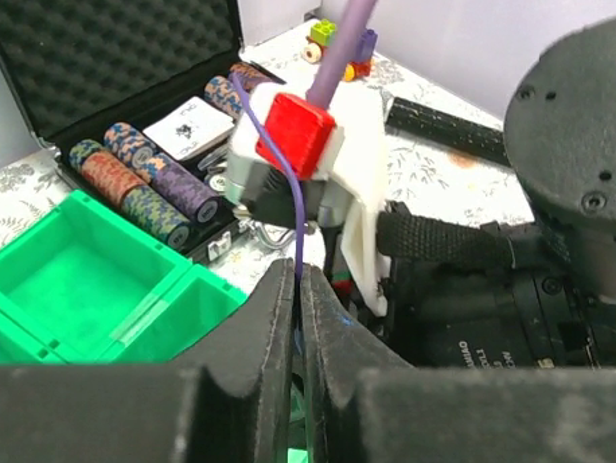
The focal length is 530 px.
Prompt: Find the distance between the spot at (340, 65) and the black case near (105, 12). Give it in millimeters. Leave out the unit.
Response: 520

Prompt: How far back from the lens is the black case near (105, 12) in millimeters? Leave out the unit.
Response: 560

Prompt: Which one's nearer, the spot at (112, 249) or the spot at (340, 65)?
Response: spot at (340, 65)

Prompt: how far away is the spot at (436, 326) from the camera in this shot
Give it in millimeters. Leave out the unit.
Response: 187

